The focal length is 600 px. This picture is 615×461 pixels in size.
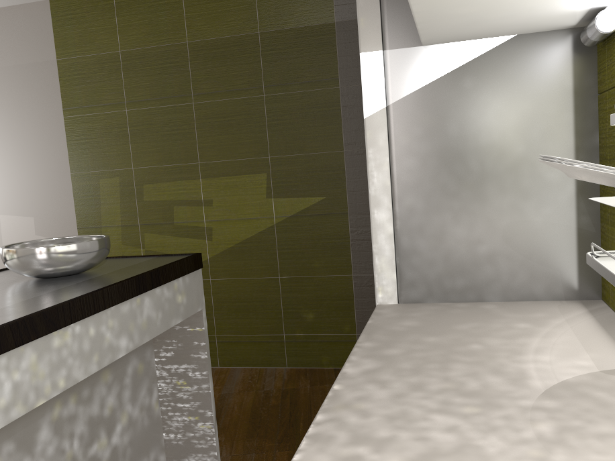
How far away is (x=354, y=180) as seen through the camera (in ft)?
13.0

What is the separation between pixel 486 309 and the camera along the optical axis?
1206mm

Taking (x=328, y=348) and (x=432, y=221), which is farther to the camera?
(x=328, y=348)

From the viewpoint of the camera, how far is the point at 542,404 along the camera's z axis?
28.7 inches

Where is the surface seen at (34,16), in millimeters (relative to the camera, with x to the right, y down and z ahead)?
(-1993, -1564, 4397)

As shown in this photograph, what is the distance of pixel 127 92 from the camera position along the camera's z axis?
429cm

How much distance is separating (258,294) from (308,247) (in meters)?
0.51

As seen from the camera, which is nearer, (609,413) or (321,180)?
(609,413)

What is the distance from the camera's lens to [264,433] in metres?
3.20

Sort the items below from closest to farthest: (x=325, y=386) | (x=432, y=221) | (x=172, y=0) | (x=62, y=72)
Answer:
(x=432, y=221), (x=325, y=386), (x=172, y=0), (x=62, y=72)

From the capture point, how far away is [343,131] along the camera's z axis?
155 inches

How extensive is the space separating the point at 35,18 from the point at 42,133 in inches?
32.7

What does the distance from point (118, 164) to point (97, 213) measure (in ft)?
1.34

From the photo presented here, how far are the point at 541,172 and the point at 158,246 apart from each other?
3.54 metres

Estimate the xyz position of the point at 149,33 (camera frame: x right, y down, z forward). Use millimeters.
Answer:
(-1104, -1379, 4194)

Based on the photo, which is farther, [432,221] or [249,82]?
[249,82]

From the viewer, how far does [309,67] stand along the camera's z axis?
3950 millimetres

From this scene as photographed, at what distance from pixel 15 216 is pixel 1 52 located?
123 cm

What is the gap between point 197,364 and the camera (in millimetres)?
2113

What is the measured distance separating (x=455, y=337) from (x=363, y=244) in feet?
9.74

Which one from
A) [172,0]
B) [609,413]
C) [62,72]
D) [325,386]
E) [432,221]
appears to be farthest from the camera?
[62,72]

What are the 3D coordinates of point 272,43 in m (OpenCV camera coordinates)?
(-0.23, -1.25, 3.99)

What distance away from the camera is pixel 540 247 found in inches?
48.3
